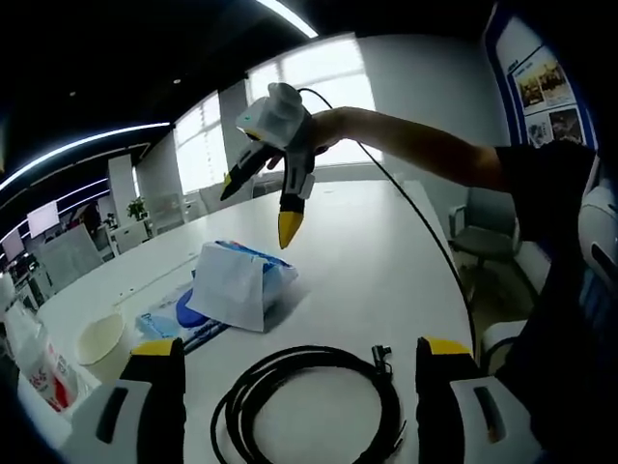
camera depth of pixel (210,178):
3.49m.
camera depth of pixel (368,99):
1.75m.
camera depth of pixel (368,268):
0.32m.
